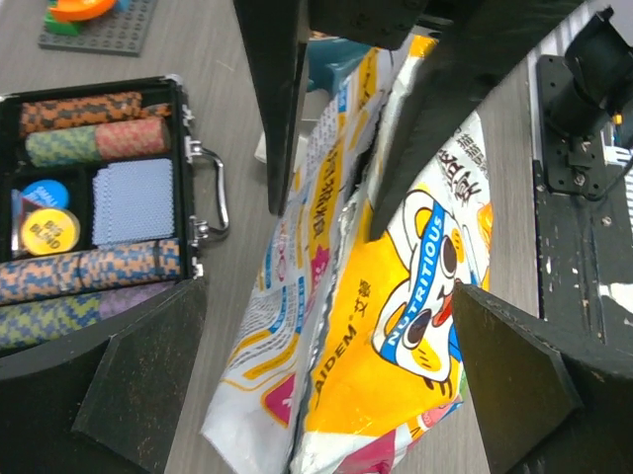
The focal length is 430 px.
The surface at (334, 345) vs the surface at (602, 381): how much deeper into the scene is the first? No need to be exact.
12 cm
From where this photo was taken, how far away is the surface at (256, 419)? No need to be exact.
19 cm
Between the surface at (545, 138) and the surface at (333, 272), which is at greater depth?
The surface at (545, 138)
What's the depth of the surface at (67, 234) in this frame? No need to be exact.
44 cm
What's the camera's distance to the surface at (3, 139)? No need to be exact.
47 cm
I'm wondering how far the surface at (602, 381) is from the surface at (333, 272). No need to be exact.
13 cm
